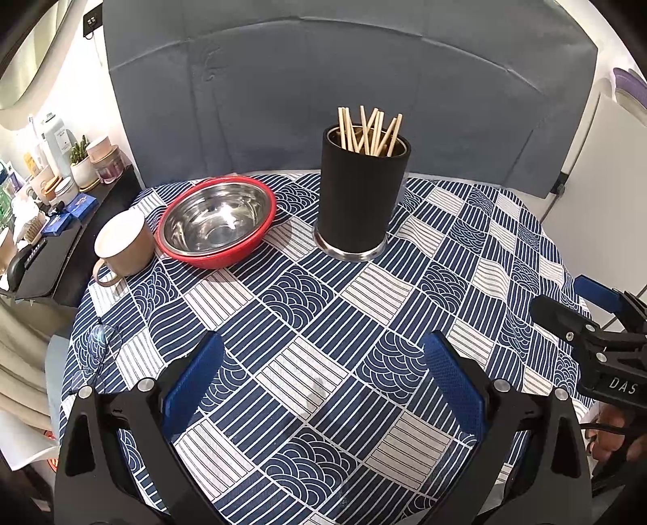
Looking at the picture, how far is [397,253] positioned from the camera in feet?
1.201

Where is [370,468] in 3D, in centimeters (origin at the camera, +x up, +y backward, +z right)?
(-20.8, -18.5, 4.9)

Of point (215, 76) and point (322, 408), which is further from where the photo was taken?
point (215, 76)

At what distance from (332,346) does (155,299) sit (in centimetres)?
24.7

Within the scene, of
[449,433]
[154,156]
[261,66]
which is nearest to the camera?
[449,433]

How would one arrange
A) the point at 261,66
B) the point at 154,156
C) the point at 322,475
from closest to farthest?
the point at 322,475 → the point at 261,66 → the point at 154,156

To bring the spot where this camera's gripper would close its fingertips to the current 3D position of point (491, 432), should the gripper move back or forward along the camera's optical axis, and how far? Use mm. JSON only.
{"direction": "back", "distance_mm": 85}

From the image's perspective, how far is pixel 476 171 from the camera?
0.496 metres

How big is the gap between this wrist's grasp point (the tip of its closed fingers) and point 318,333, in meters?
0.158

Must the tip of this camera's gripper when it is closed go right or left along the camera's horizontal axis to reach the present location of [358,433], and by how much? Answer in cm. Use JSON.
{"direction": "right", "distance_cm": 3.7}

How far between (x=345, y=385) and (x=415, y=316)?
126 millimetres

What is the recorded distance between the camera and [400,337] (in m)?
0.281

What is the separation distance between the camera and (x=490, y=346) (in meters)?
0.271

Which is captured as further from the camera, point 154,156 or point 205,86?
point 154,156

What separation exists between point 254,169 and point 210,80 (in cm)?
21.0

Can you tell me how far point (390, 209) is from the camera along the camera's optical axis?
31.3 centimetres

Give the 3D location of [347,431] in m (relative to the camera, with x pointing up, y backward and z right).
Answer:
(-0.173, -0.212, 0.026)

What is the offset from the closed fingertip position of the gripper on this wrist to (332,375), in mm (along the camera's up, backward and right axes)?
(-87, -121, 12)

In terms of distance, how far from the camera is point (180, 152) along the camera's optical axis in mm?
412

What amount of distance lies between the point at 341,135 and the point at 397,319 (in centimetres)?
24.6

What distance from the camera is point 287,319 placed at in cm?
29.1

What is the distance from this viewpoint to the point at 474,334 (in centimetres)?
28.3

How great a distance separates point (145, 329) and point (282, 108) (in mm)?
415

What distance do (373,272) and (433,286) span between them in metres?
0.091

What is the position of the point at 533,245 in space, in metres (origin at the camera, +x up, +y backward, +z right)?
(0.041, -0.411, 0.478)

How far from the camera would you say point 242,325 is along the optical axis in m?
0.281
